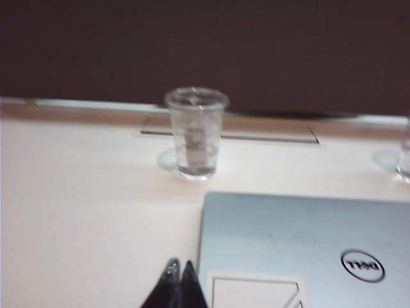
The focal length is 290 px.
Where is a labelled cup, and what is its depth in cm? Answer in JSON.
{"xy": [195, 132], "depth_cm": 41.5}
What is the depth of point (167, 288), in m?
0.081
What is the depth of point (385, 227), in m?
0.345
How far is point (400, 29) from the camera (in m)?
0.588
